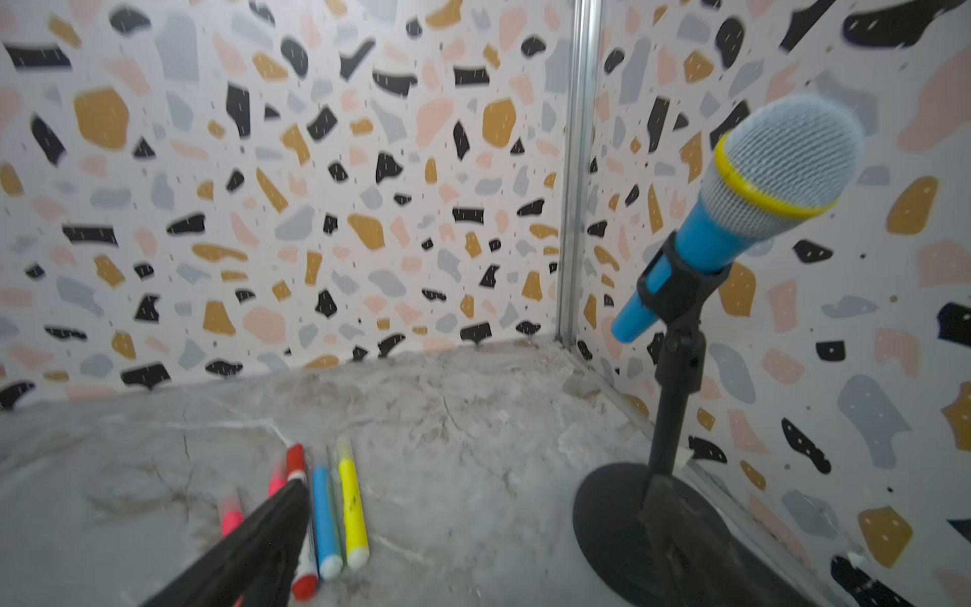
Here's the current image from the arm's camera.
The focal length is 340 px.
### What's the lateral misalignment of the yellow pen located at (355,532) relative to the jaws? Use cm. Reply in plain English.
Compared with the fingertips, the yellow pen located at (355,532) sits off to the side by 9.5cm left.

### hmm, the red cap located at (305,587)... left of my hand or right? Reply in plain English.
Relative to my fingers, the red cap located at (305,587) is on my left.

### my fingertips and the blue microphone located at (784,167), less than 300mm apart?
yep

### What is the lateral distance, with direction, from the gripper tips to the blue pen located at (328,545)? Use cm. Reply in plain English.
The horizontal offset in the image from the tool tip to the blue pen located at (328,545) is 11.2cm left.

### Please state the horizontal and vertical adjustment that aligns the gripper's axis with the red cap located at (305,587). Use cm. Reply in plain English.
The sideways and vertical offset from the gripper's axis to the red cap located at (305,587) is 11.8cm left and 17.4cm down.

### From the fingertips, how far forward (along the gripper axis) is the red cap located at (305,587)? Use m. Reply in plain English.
The fingertips would draw level with the red cap located at (305,587) after a forward move of 0.061m.

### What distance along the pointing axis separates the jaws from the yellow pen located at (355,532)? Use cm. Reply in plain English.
Looking down the gripper's axis, the fingertips are behind the yellow pen located at (355,532) by 9.6cm.

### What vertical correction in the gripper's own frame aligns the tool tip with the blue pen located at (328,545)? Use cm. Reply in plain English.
In the end effector's frame, the vertical correction needed to align with the blue pen located at (328,545) is 17.4cm down.

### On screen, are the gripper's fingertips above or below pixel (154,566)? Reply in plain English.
The gripper's fingertips appear above pixel (154,566) in the picture.

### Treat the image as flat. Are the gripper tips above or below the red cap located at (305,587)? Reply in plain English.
The gripper tips appear above the red cap located at (305,587) in the image.

